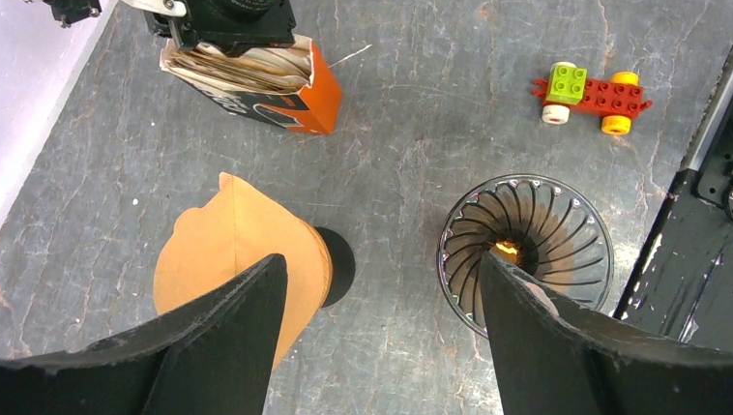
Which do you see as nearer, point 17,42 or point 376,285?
point 376,285

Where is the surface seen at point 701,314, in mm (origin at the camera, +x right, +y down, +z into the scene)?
(346, 111, 410)

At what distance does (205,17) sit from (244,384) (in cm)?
24.8

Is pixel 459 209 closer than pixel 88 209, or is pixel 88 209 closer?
pixel 459 209

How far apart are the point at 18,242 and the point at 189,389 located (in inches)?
24.13

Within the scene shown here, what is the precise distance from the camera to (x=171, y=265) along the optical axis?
9.46 inches

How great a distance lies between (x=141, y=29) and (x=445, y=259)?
0.505 metres

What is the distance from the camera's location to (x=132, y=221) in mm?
519

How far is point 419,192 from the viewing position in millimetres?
469

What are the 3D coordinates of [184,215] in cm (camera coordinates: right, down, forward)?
(-10.0, 0.4, 23.6)

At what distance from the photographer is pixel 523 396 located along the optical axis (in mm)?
99

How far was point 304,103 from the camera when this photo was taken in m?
0.385

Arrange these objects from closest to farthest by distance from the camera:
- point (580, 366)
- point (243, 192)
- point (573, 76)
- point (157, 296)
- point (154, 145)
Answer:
point (580, 366), point (157, 296), point (243, 192), point (573, 76), point (154, 145)

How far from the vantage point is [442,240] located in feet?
0.880

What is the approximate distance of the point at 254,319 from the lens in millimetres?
112

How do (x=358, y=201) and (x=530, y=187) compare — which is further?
(x=358, y=201)

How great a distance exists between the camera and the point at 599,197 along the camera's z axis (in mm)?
439

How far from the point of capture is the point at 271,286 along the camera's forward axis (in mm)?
129

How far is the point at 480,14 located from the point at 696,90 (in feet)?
0.822

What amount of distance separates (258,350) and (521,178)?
8.19 inches

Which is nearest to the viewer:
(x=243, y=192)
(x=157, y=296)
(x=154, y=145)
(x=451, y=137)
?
(x=157, y=296)

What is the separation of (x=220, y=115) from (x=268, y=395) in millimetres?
331

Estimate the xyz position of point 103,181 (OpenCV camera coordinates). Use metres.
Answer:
(-0.324, -0.032, 0.530)
